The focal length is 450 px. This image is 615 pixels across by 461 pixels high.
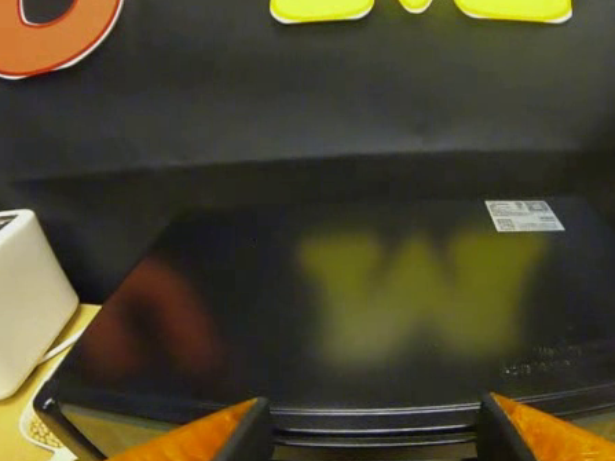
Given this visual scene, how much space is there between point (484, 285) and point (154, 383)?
0.16m

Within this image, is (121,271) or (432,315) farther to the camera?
(121,271)

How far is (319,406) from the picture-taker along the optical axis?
14.3 cm

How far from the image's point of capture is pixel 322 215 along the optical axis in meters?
0.29

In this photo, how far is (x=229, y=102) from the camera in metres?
0.45

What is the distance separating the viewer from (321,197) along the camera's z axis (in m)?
0.48

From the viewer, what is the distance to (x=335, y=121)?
44.8 cm

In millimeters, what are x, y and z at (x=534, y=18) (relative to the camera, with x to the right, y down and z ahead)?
(228, -256, 366)

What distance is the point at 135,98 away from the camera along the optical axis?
0.45 meters

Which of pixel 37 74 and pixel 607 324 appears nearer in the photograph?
pixel 607 324

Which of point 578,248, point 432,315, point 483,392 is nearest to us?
point 483,392

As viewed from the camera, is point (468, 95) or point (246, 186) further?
point (246, 186)

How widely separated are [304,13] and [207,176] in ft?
0.75

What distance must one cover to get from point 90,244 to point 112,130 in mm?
179

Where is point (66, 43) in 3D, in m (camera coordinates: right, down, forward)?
(-0.303, -0.248, 0.430)

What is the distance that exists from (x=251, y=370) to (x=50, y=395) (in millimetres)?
95

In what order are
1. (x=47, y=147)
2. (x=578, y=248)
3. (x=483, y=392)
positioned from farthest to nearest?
(x=47, y=147) → (x=578, y=248) → (x=483, y=392)

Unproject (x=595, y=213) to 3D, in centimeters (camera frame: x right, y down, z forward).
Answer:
(18.9, -1.2, 24.7)

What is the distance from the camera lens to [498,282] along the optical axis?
194 mm

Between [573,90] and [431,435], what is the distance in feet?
1.45

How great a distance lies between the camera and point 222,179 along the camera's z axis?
0.49 m

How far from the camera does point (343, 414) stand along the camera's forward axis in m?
0.14

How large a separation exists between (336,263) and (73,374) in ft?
0.48
